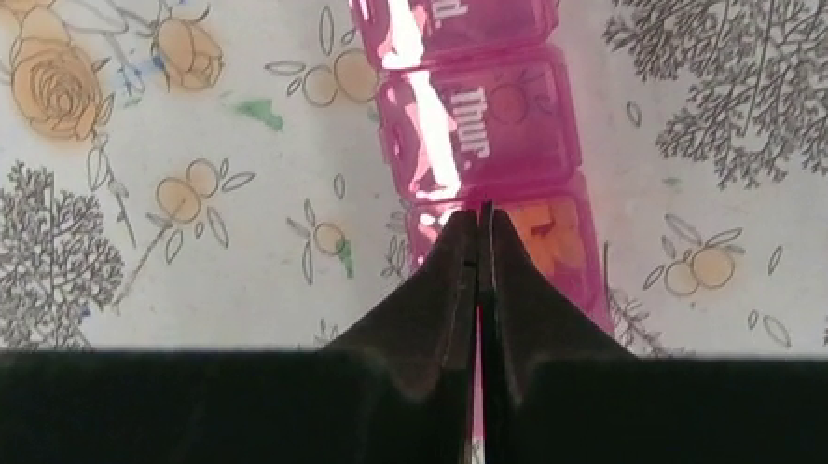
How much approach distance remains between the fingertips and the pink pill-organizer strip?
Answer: Still 2.8 cm.
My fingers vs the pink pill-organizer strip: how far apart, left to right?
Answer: Just about 0.5 cm left.
